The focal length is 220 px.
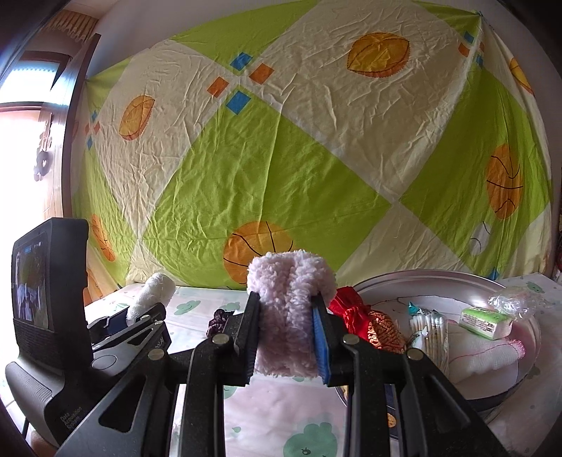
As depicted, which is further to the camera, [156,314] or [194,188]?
[194,188]

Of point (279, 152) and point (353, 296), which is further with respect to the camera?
point (279, 152)

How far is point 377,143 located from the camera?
1.012 feet

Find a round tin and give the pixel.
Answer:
[516,382]

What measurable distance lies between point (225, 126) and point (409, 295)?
1.457 feet

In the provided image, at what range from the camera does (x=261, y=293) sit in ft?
0.375

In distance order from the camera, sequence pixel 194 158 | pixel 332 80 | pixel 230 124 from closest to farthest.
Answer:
1. pixel 332 80
2. pixel 230 124
3. pixel 194 158

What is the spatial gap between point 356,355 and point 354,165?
319 mm

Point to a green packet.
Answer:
(487, 322)

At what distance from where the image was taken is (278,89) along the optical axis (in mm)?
314

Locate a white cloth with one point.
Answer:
(481, 355)

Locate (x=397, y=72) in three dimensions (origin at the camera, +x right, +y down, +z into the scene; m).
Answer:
(0.208, -0.308, 0.260)

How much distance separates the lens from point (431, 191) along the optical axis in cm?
32.1

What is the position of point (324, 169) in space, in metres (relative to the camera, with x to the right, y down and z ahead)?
(0.066, -0.118, 0.334)

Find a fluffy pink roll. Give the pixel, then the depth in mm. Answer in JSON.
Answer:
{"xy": [290, 309], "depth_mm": 106}

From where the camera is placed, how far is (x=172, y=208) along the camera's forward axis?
1.350 ft

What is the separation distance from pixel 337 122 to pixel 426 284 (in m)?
0.308

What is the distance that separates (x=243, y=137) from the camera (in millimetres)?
347

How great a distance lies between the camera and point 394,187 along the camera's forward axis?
323 millimetres

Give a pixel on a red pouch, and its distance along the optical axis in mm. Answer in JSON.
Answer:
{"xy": [365, 323], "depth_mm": 185}

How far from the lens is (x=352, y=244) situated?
1.236 ft

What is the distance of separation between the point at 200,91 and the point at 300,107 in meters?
0.217
